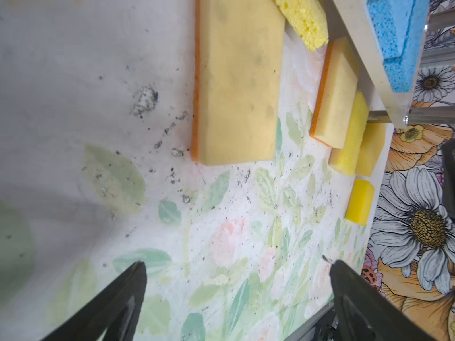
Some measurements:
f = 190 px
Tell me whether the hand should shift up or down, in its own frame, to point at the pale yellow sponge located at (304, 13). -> up
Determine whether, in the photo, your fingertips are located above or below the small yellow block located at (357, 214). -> below
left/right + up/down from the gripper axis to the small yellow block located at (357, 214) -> 25 cm to the right, 18 cm down
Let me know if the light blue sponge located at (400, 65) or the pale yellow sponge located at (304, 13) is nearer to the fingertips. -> the pale yellow sponge
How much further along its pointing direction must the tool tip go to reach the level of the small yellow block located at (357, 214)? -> 25 cm
